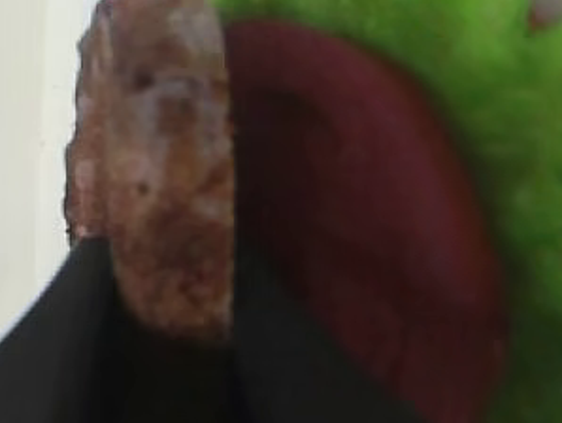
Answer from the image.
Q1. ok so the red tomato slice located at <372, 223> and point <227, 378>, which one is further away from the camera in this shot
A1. red tomato slice located at <372, 223>

